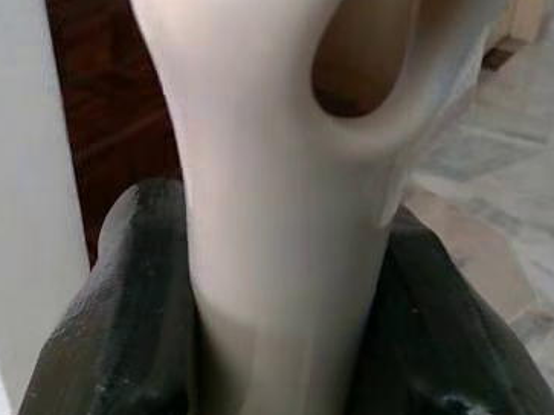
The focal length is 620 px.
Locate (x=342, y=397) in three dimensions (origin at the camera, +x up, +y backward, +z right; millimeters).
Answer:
(-22, -76, 8)

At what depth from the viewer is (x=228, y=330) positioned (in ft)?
0.215

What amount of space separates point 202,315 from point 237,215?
1.3 cm

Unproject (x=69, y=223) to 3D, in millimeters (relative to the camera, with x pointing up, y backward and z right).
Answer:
(-19, -703, -240)

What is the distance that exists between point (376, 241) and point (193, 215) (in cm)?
1.9

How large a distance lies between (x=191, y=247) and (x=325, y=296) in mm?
15

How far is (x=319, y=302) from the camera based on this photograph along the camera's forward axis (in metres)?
0.064

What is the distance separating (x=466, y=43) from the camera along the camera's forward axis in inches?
2.46

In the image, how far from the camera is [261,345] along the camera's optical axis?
0.066 m

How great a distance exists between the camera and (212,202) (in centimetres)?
6.2

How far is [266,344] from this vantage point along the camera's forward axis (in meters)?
0.066

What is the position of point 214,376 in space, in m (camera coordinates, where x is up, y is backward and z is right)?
(-0.019, -0.070, -0.007)

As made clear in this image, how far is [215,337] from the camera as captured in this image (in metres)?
0.067

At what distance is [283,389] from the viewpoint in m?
0.070

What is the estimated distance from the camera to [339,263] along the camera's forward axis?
0.063 metres
